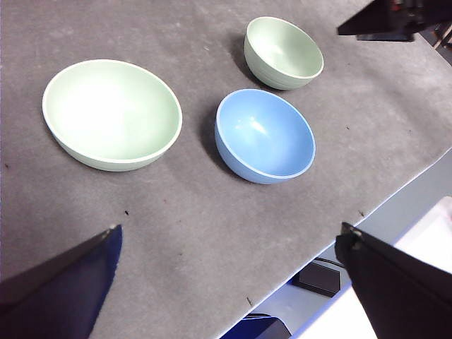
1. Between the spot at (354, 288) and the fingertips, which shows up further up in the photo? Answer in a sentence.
In the photo, the fingertips appear further up.
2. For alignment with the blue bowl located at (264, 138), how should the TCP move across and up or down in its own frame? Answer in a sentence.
The gripper should go 4.8 centimetres right and 4.6 centimetres down.
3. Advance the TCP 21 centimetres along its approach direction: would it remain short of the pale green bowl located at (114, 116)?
yes
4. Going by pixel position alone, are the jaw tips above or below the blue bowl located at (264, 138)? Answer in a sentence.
The jaw tips appear below the blue bowl located at (264, 138) in the picture.
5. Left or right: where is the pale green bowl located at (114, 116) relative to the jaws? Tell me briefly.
left
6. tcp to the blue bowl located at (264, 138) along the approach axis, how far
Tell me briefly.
Roughly 33.1 centimetres ahead of the tips.
